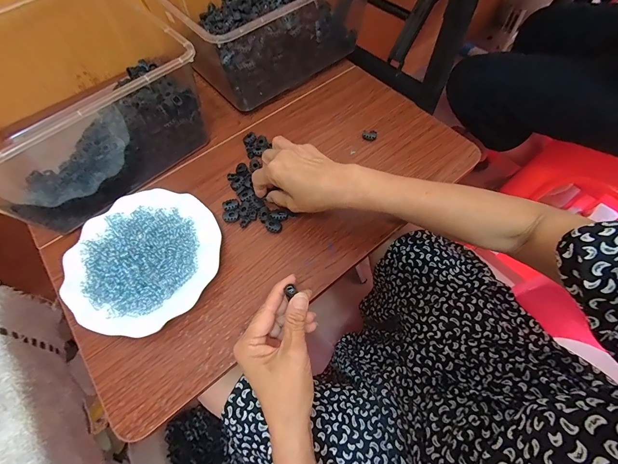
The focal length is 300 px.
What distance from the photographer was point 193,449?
69.0 centimetres

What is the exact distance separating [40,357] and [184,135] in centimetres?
36.6

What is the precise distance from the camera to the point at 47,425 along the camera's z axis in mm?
349

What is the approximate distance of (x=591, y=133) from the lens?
48.4cm

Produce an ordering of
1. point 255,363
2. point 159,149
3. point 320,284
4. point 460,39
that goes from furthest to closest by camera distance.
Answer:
point 460,39
point 159,149
point 320,284
point 255,363

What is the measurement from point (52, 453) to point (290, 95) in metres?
0.585

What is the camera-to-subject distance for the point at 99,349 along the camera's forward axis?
33.6 cm

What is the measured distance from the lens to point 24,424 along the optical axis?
12.99 inches

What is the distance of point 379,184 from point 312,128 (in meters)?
0.214

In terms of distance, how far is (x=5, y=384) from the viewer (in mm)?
345

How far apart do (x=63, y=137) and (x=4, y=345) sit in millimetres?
340

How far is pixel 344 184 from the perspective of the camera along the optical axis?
0.332 metres

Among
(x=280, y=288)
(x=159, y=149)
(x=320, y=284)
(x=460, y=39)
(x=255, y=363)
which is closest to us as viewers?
(x=255, y=363)

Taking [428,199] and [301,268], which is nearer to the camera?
[428,199]

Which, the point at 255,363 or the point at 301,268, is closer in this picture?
the point at 255,363

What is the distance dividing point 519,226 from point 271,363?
293 mm

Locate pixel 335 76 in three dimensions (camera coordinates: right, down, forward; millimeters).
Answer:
(47, -279, 540)

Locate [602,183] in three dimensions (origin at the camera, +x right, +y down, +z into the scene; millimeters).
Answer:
(552, -91, 563)

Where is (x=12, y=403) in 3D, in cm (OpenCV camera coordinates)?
(-33.4, 19.4, 33.8)

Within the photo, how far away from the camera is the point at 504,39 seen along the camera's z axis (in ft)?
4.031

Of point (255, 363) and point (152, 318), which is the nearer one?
point (255, 363)

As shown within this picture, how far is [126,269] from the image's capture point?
348 mm

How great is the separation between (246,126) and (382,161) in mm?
225
